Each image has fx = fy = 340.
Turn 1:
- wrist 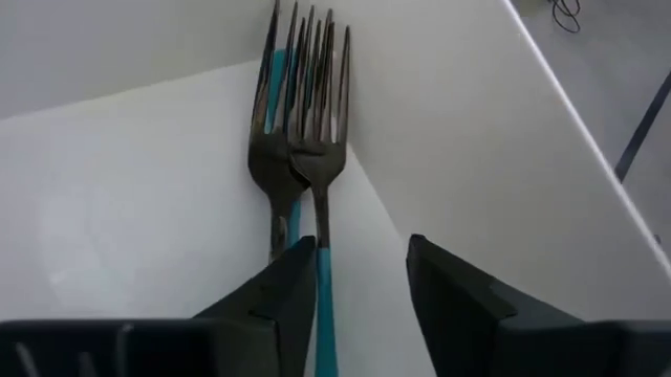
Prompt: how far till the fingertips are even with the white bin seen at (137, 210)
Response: 0.5 cm.

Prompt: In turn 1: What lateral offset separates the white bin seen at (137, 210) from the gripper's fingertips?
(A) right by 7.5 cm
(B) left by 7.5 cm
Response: B

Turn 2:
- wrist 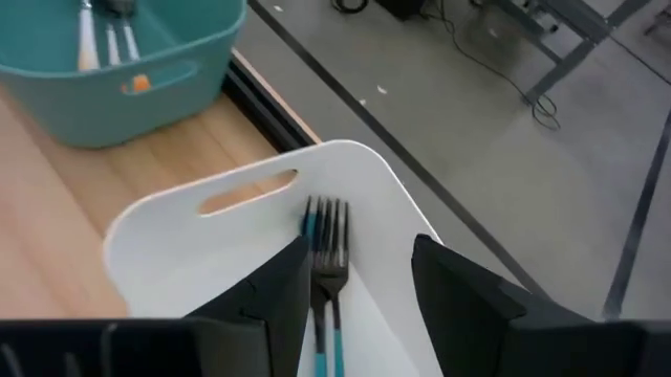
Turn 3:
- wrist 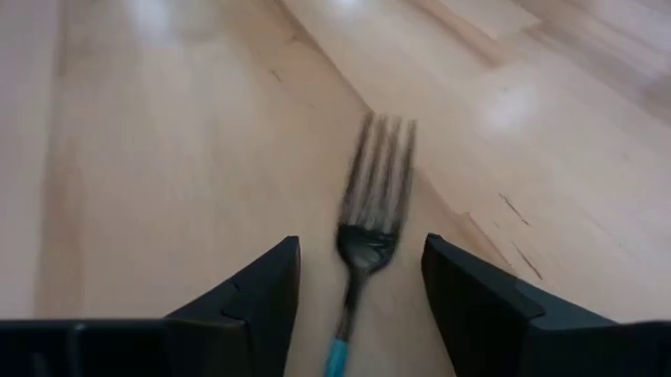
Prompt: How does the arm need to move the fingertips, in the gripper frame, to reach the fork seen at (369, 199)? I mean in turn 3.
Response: Right by 0.2 cm / up by 0.9 cm / forward by 2.0 cm.

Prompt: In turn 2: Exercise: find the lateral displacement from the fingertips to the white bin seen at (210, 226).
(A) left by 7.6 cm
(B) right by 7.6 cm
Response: A

